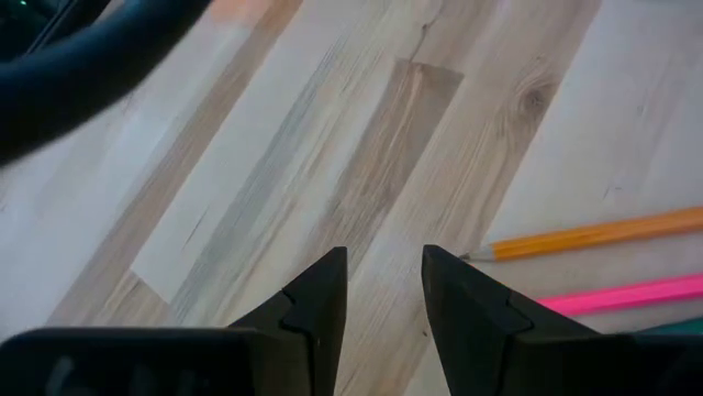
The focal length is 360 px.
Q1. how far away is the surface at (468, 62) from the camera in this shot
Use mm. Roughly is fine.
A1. 186 mm

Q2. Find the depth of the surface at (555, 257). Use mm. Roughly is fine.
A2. 143 mm

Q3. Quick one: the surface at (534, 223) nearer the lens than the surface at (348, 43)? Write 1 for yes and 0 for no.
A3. 1

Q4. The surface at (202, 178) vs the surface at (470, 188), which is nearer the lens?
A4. The surface at (470, 188)

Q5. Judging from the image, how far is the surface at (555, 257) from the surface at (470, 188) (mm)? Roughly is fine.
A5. 45 mm

